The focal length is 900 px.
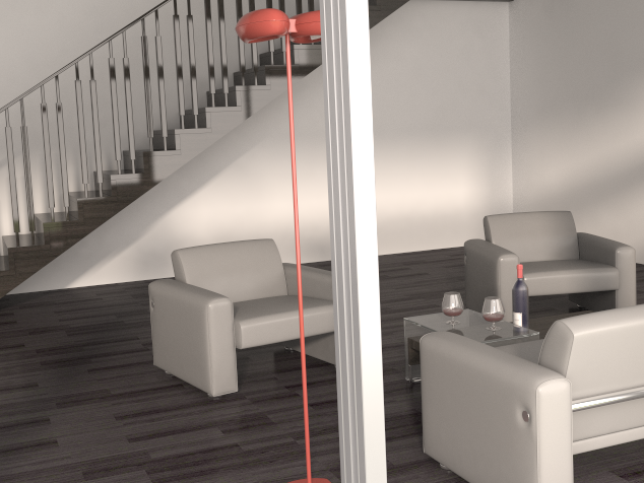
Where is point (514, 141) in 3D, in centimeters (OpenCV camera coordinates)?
(216, -113, 1000)

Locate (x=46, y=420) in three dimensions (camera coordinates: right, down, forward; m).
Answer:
(-1.35, 0.88, 4.54)

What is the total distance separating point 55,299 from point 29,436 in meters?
3.71

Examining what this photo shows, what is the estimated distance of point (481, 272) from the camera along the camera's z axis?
599 centimetres

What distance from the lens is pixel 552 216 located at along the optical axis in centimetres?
637

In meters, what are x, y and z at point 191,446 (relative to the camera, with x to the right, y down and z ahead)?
(-0.57, 0.91, 4.04)

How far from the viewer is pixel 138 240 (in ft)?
28.4

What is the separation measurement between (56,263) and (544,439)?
6339mm

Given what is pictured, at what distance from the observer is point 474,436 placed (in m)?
3.27

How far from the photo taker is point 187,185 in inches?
345

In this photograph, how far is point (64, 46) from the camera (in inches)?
324

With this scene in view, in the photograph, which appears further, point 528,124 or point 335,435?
point 528,124

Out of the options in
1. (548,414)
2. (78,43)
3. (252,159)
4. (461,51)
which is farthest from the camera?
(461,51)

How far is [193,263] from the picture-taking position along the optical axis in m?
5.26

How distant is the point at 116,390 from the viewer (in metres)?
5.01

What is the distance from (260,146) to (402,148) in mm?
1582

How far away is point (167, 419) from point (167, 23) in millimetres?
5072

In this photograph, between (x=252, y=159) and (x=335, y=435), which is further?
(x=252, y=159)

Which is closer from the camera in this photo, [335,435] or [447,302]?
[335,435]

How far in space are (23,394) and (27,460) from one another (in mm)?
1094

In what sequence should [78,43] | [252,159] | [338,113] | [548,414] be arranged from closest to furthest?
[338,113]
[548,414]
[78,43]
[252,159]

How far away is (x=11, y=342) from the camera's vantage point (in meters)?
6.32

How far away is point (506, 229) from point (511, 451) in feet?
11.2
